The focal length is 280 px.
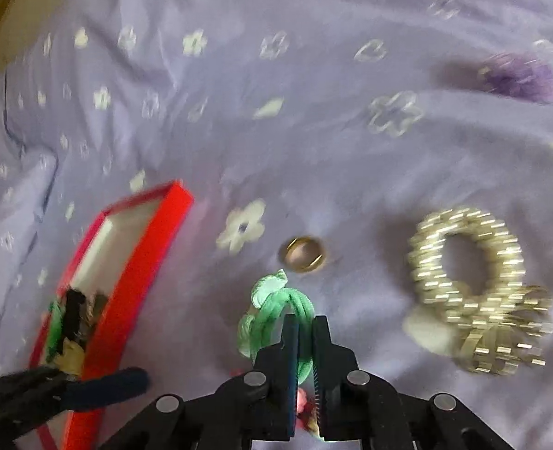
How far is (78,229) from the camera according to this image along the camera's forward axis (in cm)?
41.4

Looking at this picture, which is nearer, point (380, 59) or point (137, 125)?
point (380, 59)

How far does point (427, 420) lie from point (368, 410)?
19 mm

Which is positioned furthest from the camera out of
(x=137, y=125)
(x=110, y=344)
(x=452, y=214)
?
(x=137, y=125)

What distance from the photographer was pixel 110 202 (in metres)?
0.40

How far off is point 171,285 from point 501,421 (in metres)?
0.23

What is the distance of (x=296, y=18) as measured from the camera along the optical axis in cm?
32.9

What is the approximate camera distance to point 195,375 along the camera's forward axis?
0.477ft

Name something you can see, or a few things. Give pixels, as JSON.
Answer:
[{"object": "green cord", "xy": [270, 309]}]

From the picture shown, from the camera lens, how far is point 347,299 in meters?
0.14

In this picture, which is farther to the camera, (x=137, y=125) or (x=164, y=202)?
(x=137, y=125)

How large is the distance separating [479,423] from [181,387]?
6.11 inches

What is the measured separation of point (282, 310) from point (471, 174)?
13.4 centimetres

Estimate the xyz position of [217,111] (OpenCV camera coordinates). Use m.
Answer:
(-0.078, -0.147, 0.342)

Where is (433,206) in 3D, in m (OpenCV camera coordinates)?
(0.086, -0.011, 0.139)

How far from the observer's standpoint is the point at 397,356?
107 millimetres

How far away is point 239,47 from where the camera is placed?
37.1 centimetres

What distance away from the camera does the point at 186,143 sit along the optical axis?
1.133 ft
